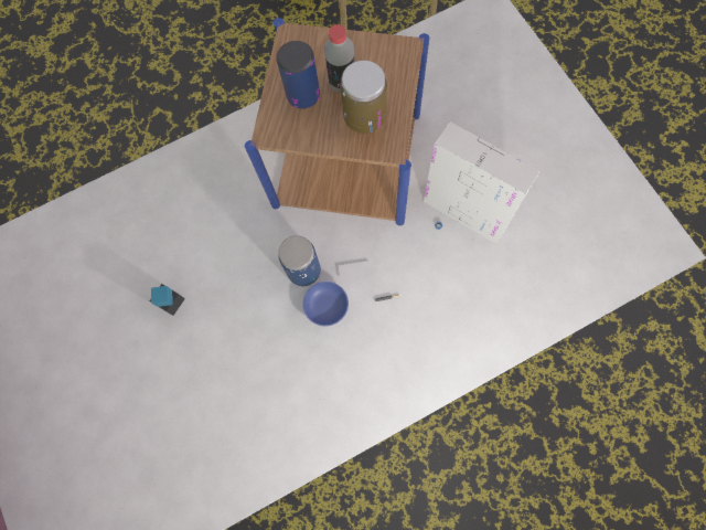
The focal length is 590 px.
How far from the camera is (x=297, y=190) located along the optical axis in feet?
4.528

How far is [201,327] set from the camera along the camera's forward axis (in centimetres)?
130.8

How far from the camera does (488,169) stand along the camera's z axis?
108.2 cm

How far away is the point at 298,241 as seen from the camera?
3.972 ft

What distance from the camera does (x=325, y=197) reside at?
4.501 ft

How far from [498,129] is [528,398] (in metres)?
1.108

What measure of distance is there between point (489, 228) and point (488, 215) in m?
0.055

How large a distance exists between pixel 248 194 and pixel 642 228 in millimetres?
913

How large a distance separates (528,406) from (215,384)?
1.280 meters

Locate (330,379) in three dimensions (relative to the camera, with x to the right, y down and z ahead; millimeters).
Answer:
(-49, 246, 1263)

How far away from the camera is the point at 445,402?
1.239 meters

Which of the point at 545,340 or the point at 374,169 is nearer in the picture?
the point at 545,340

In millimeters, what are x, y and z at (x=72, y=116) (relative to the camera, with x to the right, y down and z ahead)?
(-1218, -644, 2540)

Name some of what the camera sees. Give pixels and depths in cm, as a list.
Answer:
- can (298,74): 101.7 cm
- bowl (325,304): 130.7 cm
- jar (364,96): 99.0 cm

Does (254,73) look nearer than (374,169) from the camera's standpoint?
No

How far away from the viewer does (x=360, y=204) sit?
53.65 inches

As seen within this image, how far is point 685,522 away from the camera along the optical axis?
1.980 metres
